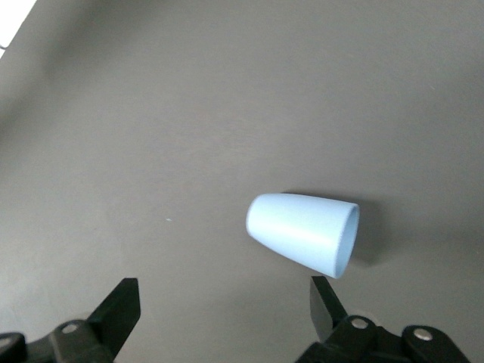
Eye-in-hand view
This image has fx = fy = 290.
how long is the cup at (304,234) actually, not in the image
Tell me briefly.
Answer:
Estimated 12.2 centimeters.
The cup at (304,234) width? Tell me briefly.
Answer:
6.8 centimeters wide.
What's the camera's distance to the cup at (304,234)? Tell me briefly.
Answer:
Close to 28.0 centimeters.
